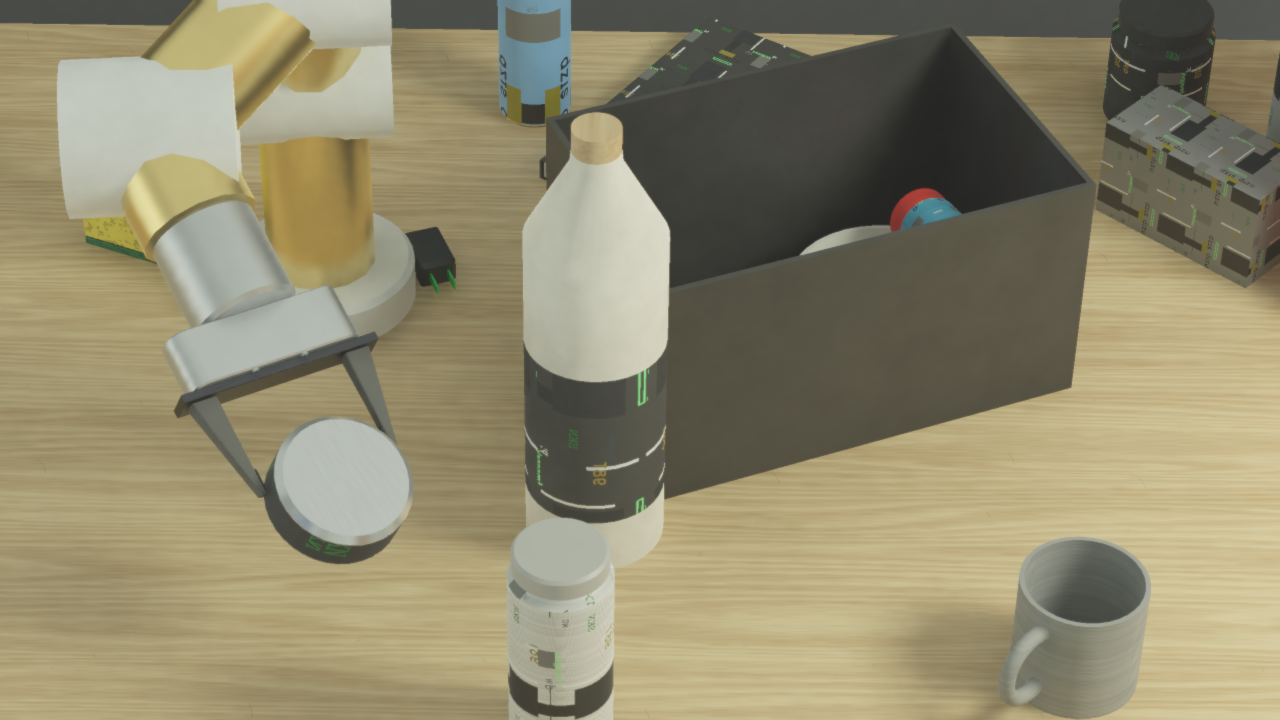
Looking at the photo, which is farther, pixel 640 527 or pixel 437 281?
pixel 437 281

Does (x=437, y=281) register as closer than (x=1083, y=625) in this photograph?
No

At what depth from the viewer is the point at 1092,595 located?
2049mm

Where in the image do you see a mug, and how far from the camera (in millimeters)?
(1066,649), 1979 millimeters

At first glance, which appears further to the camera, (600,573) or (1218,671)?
(1218,671)

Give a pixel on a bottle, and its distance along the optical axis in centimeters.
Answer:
[596,346], 199.3 centimeters

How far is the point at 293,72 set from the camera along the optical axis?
212.9 cm

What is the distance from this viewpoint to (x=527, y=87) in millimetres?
2449

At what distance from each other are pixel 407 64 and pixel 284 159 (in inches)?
13.81

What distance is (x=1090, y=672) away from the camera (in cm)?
198.9

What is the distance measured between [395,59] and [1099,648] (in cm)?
82.9

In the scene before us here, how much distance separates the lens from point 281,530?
197.0 cm

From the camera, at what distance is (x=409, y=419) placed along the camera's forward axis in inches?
87.37

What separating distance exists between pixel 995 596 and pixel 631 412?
10.35 inches

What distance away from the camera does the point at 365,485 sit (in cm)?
197.5

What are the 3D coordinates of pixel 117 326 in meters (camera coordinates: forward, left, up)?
(2.290, 0.358, 0.023)

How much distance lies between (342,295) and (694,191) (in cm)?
24.9

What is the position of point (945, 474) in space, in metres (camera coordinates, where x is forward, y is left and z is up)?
(2.183, -0.199, -0.075)

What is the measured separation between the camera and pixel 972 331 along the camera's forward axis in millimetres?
2181
